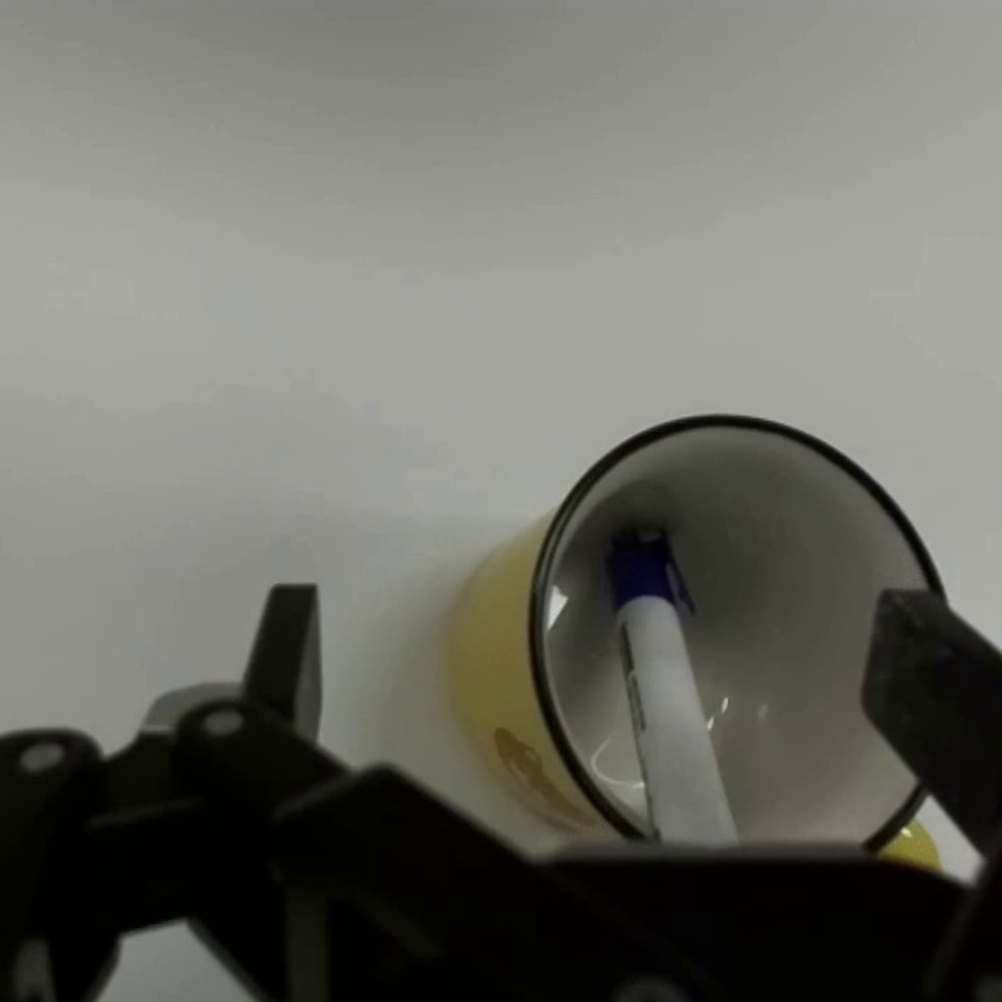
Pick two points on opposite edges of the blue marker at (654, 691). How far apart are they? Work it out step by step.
Actual size ≈ 1.4 cm
Edge pixels: (627, 697), (696, 684)
Apparent size = sqrt((696 - 627)^2 + (697 - 684)^2) = 70 px
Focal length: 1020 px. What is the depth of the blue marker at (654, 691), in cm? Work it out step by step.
Depth = focal length * actual size / apparent size = 1020 * 1.4 / 70 = 20.4 cm
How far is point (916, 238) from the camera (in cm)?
34.1
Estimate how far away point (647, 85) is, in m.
0.332
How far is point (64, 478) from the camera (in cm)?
26.6
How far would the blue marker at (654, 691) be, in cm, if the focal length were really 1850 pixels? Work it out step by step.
Depth = focal length * actual size / apparent size = 1850 * 1.4 / 70 = 37.0 cm
